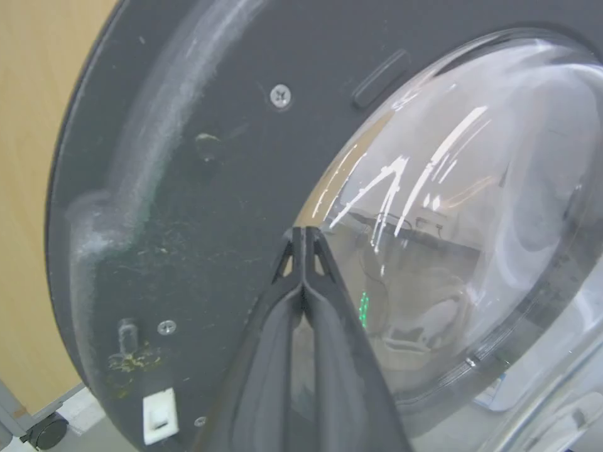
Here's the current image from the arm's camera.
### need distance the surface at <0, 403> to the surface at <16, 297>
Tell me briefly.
About 7.3 inches apart.

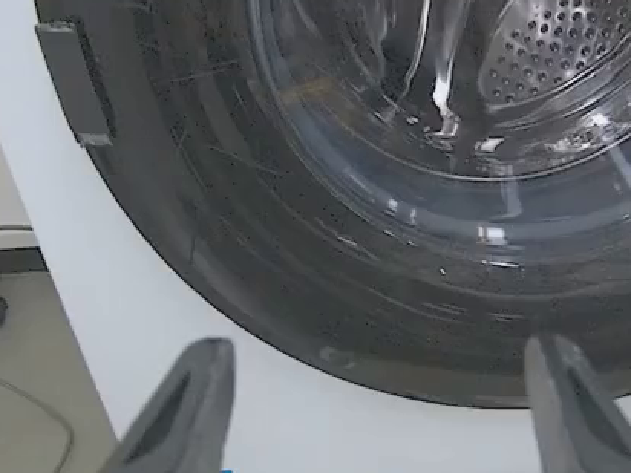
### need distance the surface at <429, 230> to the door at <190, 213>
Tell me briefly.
About 5.9 inches apart.

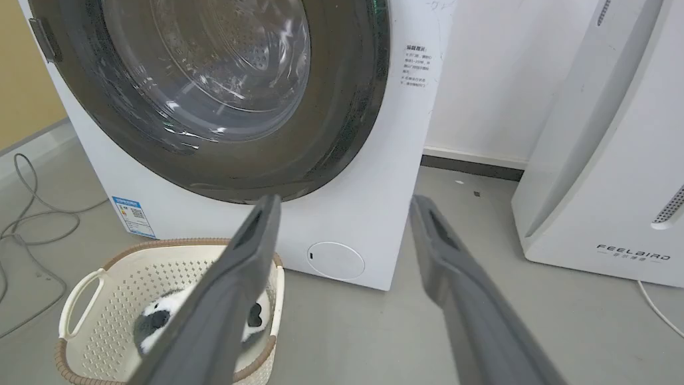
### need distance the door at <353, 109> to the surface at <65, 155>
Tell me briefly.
About 45.2 inches apart.

